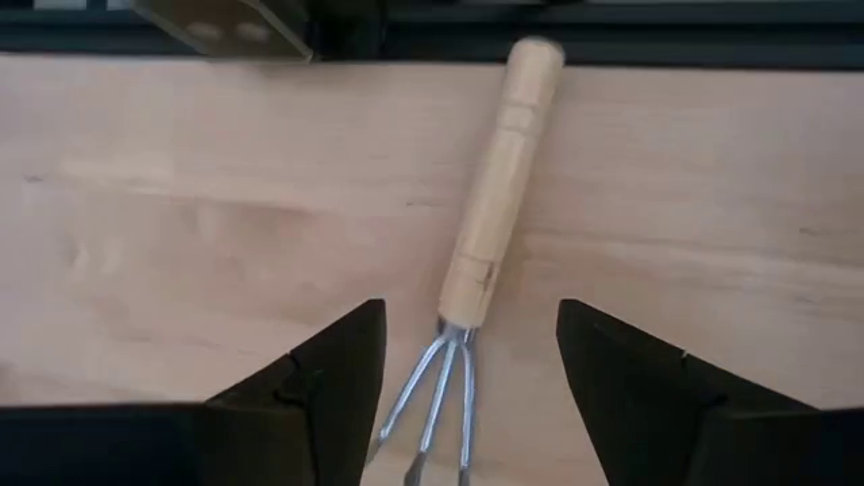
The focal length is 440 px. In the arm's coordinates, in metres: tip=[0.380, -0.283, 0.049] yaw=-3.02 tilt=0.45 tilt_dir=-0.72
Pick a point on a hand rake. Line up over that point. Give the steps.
Hand rake: at (475, 257)
Where the gripper would land: (508, 297)
Offset right in the picture ~ -0.008 m
Offset up in the picture ~ 0.015 m
Picture right, in the arm's axes = (cos(yaw), sin(yaw)) = (cos(-3.02), sin(-3.02)) = (-0.993, -0.121)
Picture up, in the arm's axes = (-sin(yaw), cos(yaw)) = (0.121, -0.993)
Move = offset right * picture right + offset up * picture up = -0.008 * (-0.993, -0.121) + 0.015 * (0.121, -0.993) = (0.010, -0.014) m
New position = tip + move = (0.380, -0.283) + (0.010, -0.014) = (0.390, -0.297) m
Length of the move = sqrt(0.010**2 + (-0.014)**2) = 0.017 m
Lined up already (within 0.02 m)? 0.017 < 0.02, so yes
